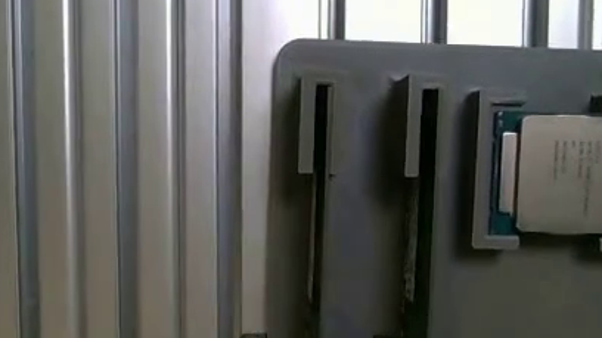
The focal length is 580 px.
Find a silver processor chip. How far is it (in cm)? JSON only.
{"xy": [568, 152], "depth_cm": 20.5}
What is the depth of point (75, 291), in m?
0.230
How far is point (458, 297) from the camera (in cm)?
22.2
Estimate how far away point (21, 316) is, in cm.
23.2
